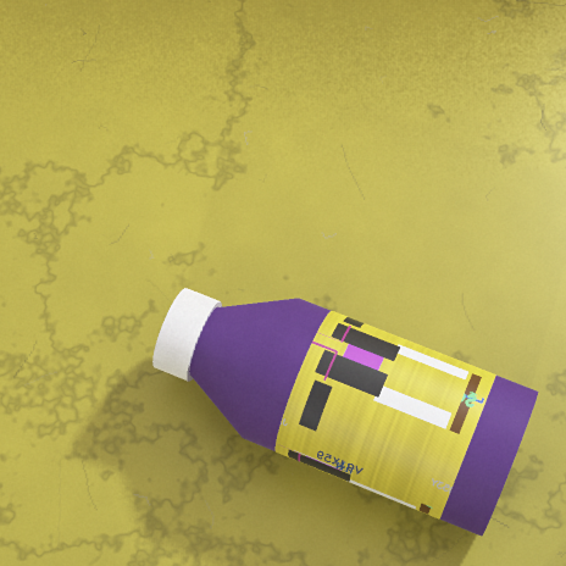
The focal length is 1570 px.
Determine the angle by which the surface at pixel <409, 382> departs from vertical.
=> 81°
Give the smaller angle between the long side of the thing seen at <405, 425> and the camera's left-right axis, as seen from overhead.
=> 23°
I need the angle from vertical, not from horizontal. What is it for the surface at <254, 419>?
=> 27°
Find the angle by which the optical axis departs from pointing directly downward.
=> 24°
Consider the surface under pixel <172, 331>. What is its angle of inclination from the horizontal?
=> 22°
